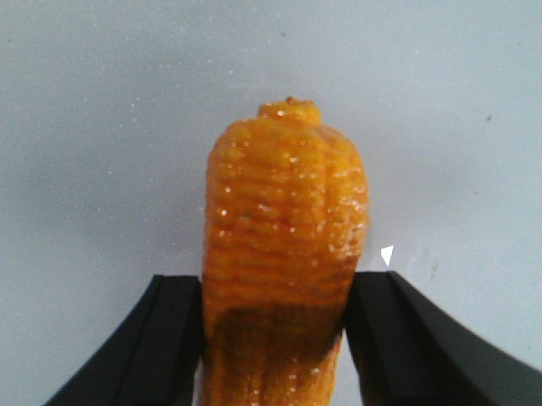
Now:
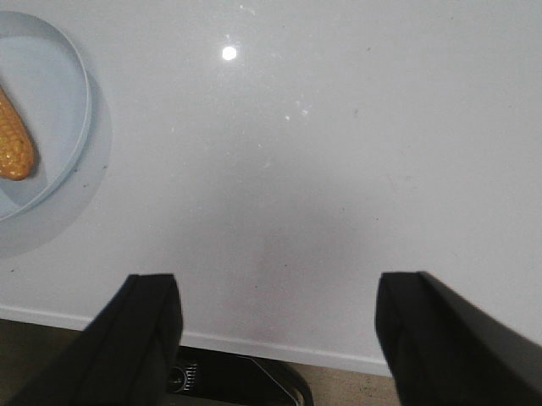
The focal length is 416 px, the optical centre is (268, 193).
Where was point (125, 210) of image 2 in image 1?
out of view
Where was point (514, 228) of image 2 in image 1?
out of view
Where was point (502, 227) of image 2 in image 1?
out of view
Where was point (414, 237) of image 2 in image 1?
out of view
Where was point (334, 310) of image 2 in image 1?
out of view
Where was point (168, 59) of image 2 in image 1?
out of view
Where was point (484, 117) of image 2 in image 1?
out of view
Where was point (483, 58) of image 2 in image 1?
out of view
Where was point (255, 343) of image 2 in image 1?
out of view
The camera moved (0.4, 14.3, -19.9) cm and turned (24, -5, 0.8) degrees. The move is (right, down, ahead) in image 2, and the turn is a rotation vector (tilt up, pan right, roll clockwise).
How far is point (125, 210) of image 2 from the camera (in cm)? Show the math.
Same point in image 1: out of view, so can't triangulate
Depth ≈ 32.2 cm
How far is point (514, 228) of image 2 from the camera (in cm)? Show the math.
Same point in image 1: out of view, so can't triangulate
Depth ≈ 28.9 cm
